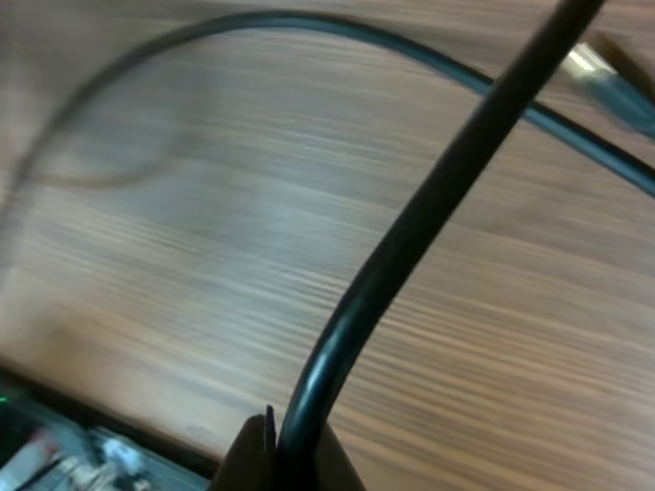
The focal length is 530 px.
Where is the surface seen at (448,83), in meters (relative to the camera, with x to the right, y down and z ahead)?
(0.041, -0.056, 0.186)

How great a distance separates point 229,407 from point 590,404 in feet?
0.740

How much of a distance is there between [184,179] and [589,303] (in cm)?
18.9

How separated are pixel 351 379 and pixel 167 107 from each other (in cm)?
17.2

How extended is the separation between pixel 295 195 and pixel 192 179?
0.057 m

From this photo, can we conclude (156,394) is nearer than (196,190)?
No

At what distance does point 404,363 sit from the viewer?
0.886ft

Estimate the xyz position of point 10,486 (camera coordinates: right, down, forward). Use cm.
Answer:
(-26.9, 20.5, 42.3)

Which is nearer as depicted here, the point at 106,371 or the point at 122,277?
the point at 122,277

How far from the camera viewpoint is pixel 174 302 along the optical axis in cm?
31.9

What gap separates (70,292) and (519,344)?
0.970ft

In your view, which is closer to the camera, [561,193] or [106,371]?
[561,193]

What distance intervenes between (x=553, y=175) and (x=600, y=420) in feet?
0.401

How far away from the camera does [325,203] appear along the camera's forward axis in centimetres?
23.4

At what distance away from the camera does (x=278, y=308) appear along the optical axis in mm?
285

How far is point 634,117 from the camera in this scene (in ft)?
0.558

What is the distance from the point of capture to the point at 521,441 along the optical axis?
0.268 m

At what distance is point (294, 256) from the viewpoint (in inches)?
10.19

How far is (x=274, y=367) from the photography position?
12.38 inches

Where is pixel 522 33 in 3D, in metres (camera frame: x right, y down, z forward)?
(0.061, -0.067, 0.169)

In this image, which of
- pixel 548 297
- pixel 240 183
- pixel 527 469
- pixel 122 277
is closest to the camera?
pixel 548 297

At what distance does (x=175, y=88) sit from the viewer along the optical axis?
23.0 centimetres

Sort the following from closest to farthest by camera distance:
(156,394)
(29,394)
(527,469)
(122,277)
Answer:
(527,469) < (122,277) < (156,394) < (29,394)
